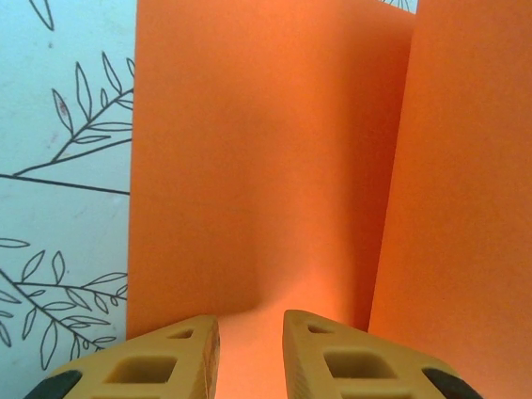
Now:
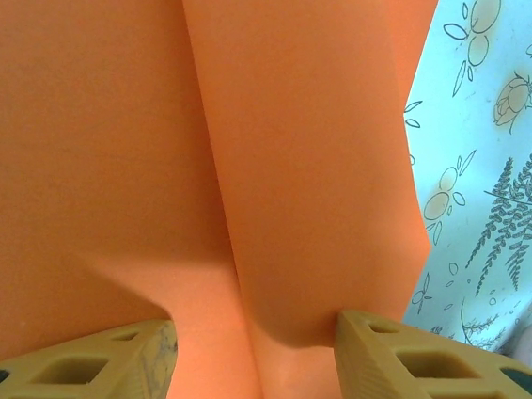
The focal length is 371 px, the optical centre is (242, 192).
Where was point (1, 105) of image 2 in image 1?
[197, 176]
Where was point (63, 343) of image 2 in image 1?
on the gripper
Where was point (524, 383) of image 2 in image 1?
on the gripper
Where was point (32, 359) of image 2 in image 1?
on the gripper
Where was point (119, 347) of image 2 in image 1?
on the gripper
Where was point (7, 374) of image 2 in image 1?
on the gripper
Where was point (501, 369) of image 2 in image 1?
on the gripper
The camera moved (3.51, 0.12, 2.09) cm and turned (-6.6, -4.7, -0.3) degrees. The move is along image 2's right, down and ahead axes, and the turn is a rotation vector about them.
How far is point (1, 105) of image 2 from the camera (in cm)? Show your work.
Same point in image 1: (197, 176)
Lens distortion: small
With the camera's turn undone = (197, 176) rotated by (6.6, 4.7, 0.3) degrees = (228, 133)
Disparity in x = 228 − 1 = 227 px
Pixels from centre = 228 − 242 = -14 px
Depth = (focal length × move right − pixels from centre × move ahead) / disparity = (371 × 3.51 − (-14) × 2.09) / 227 = (1302.21 − (-29.26)) / 227 = 1331.47 / 227 = 5.9 cm
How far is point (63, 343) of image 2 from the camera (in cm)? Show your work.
Same point in image 1: it moves with the camera, so can't triangulate
Depth ≈ 7.5 cm
